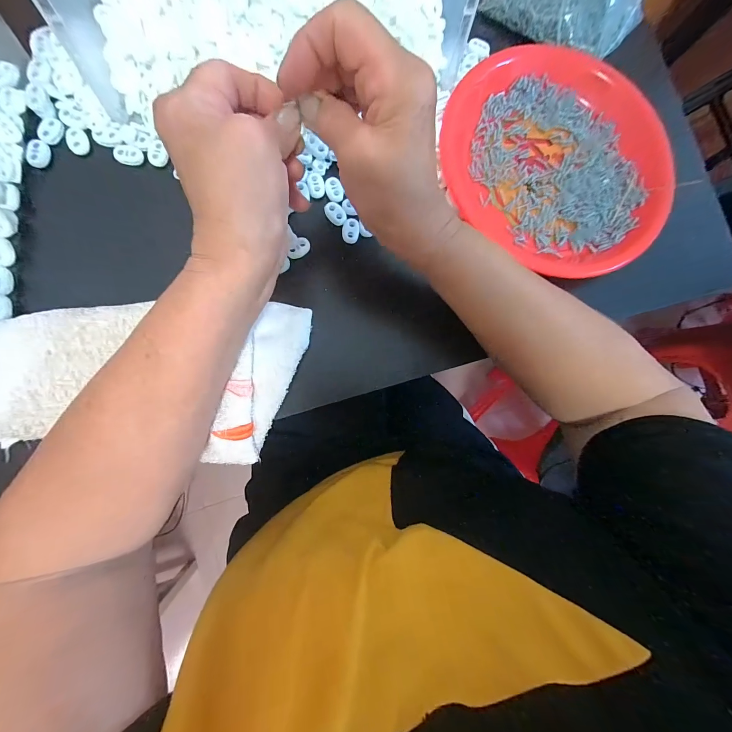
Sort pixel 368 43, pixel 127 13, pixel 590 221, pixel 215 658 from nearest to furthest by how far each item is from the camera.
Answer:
pixel 368 43 < pixel 215 658 < pixel 127 13 < pixel 590 221

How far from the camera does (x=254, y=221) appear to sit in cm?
16.6

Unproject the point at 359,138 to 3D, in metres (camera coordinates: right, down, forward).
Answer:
(-0.003, -0.117, 0.160)

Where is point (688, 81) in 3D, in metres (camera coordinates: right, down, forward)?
(0.575, -0.508, 0.555)

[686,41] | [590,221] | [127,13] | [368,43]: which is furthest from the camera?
[686,41]

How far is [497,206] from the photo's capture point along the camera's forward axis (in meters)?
0.302

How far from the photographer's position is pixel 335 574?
20.9 cm

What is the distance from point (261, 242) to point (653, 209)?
37.3cm

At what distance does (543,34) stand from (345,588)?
1.763 ft

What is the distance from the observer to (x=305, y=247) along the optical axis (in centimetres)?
27.5

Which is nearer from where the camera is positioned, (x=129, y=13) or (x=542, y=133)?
(x=129, y=13)

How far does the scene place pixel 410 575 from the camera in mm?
202

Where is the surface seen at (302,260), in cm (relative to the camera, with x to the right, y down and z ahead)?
(-5.7, -9.5, 28.0)

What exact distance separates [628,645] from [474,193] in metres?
0.333

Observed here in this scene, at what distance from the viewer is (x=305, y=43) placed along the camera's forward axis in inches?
6.28

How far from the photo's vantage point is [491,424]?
3.240 feet

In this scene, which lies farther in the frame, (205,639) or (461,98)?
(461,98)

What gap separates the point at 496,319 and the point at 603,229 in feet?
0.607

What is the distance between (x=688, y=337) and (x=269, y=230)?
1.270m

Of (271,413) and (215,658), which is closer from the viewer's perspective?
(215,658)

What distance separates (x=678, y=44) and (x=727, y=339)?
662mm

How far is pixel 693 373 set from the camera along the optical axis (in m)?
1.016

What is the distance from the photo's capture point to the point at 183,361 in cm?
17.5
